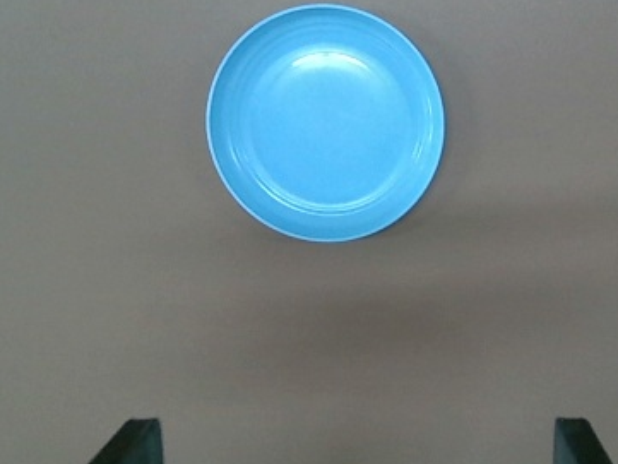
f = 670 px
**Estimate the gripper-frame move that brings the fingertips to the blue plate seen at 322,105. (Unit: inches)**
2.3 to the left; 3.6 up; 16.3 forward

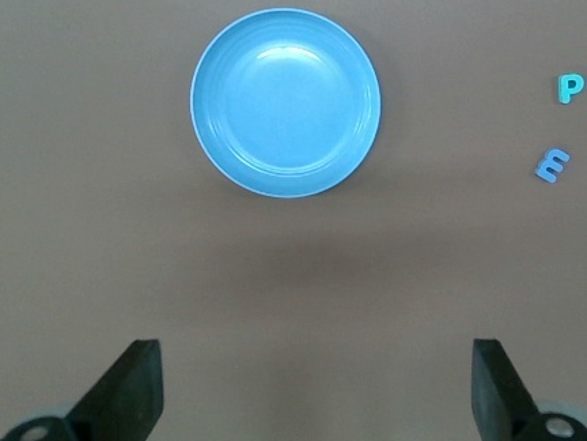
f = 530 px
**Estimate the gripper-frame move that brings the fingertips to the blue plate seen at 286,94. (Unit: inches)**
2.4 to the left; 3.5 up; 16.2 forward

